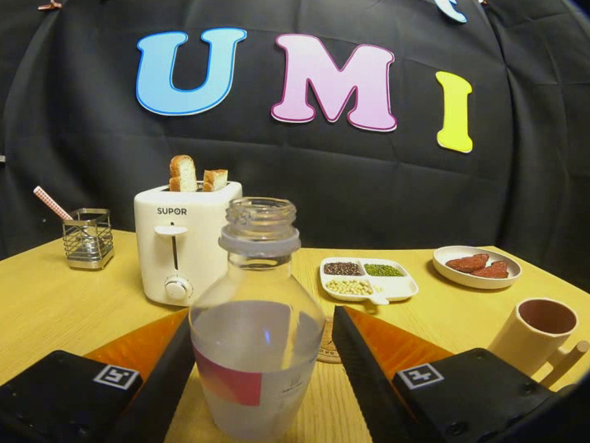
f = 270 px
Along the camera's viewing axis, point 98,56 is 47.2cm out.
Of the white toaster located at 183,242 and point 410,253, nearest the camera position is the white toaster located at 183,242.
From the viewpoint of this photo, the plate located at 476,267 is 45.1cm away.
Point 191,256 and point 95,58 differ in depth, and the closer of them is point 191,256.
